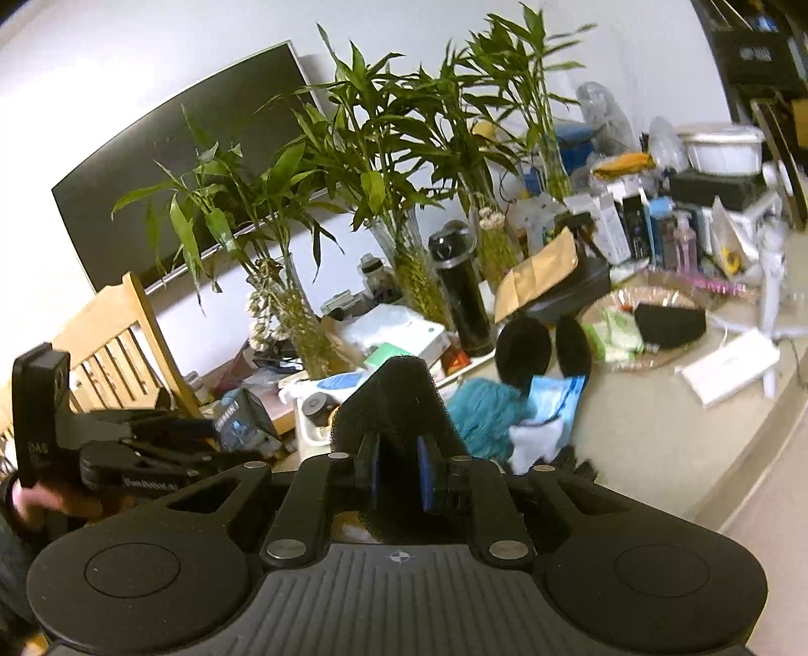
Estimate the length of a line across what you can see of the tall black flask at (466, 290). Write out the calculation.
Real size ≈ 5.8 cm
Opposite edges: (447, 297), (478, 287)
Size in pixels = √((478 − 447)² + (297 − 287)²) = 33 px
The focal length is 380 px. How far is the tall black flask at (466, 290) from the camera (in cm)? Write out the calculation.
Depth = focal length × real size / size in pixels = 380 × 5.8 / 33 = 66.8 cm
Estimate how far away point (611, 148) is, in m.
1.156
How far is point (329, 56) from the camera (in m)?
0.984
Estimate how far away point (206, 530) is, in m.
0.057
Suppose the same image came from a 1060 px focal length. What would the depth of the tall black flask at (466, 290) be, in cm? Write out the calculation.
Depth = focal length × real size / size in pixels = 1060 × 5.8 / 33 = 186.3 cm
